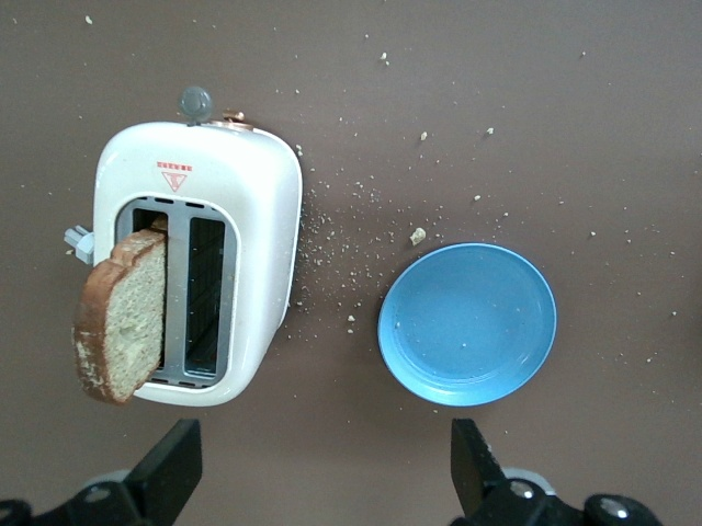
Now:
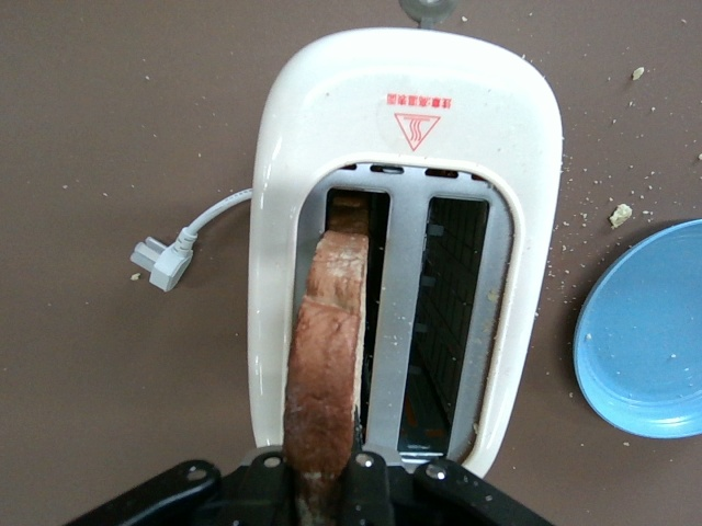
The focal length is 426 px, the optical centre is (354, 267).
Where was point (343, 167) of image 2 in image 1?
[139, 198]
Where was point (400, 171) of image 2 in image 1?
[172, 202]
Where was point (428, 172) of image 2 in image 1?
[187, 204]
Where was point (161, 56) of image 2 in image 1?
[90, 103]
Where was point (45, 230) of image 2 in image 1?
[7, 215]
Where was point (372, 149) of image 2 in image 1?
[152, 190]
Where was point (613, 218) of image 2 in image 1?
[412, 238]
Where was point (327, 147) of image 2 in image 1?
[126, 187]
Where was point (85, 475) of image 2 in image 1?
[29, 394]
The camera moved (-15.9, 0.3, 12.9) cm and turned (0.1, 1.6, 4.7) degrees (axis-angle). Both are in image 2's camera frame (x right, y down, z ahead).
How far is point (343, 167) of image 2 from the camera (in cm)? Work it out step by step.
Match in image 1: (139, 198)
Lens distortion: small
Without the rotation = (139, 198) rotated by (-0.1, -1.6, -4.7) degrees = (119, 216)
Disparity in x = 119 − 343 = -224 px
Pixels from centre = 119 − 354 = -235 px
Depth = (focal length × move right − pixels from centre × move ahead) / disparity = (426 × (-15.9) − (-235) × 12.9) / (-224) = (-6773.4 − (-3031.5)) / (-224) = -3741.9 / (-224) = 16.7 cm
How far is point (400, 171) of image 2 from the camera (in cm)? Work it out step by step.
Match in image 1: (172, 202)
Lens distortion: small
Without the rotation = (172, 202) rotated by (-0.1, -1.6, -4.7) degrees = (153, 218)
Disparity in x = 153 − 400 = -247 px
Pixels from centre = 153 − 354 = -201 px
Depth = (focal length × move right − pixels from centre × move ahead) / disparity = (426 × (-15.9) − (-201) × 12.9) / (-247) = (-6773.4 − (-2592.9)) / (-247) = -4180.5 / (-247) = 16.9 cm
